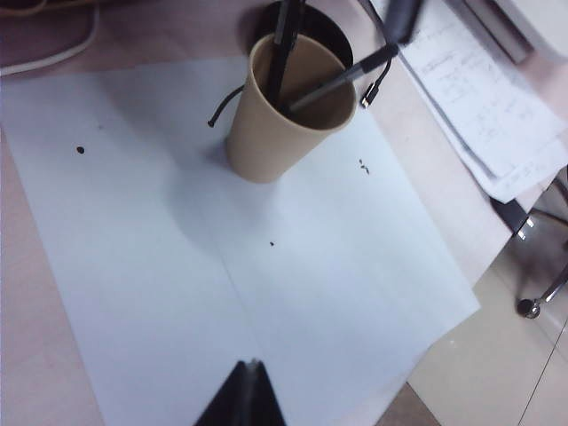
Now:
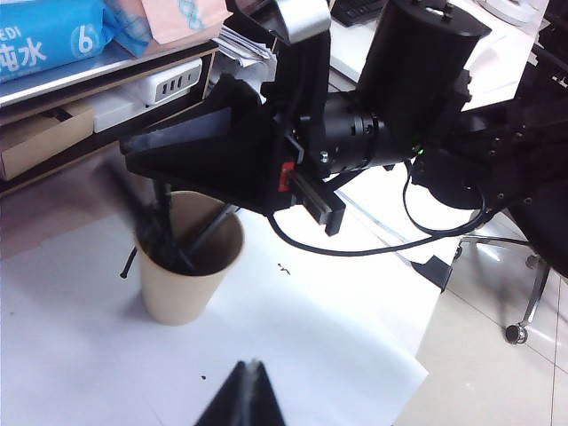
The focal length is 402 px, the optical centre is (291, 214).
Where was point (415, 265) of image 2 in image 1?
[494, 203]
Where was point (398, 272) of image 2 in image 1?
[475, 204]
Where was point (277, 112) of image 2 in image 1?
moved
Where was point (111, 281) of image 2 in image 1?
[198, 125]
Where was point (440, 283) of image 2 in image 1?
[514, 227]
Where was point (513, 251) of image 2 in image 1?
[554, 230]
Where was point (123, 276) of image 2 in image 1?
[211, 124]
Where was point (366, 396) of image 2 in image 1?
[417, 308]
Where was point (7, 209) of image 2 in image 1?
[106, 21]
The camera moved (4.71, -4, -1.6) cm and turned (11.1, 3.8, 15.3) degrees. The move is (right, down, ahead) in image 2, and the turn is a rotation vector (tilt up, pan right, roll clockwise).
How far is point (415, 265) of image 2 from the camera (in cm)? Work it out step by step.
Match in image 1: (494, 203)
Lens distortion: small
With the camera's turn undone = (494, 203) rotated by (-11.1, -3.8, -15.3) degrees = (462, 231)
Parallax in x = 462 - 415 = 47 px
Pixels from centre = 462 - 291 = 171 px
Depth = (focal length · move right - pixels from centre · move ahead) / parallax = (402 · 4.71 - 171 · (-1.6)) / 47 = (1893.42 - (-273.6)) / 47 = 2167.02 / 47 = 46.1 cm
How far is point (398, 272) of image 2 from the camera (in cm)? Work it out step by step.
Match in image 1: (475, 204)
Lens distortion: small
With the camera's turn undone = (475, 204) rotated by (-11.1, -3.8, -15.3) degrees = (446, 237)
Parallax in x = 446 - 398 = 48 px
Pixels from centre = 446 - 291 = 155 px
Depth = (focal length · move right - pixels from centre · move ahead) / parallax = (402 · 4.71 - 155 · (-1.6)) / 48 = (1893.42 - (-248)) / 48 = 2141.42 / 48 = 44.6 cm
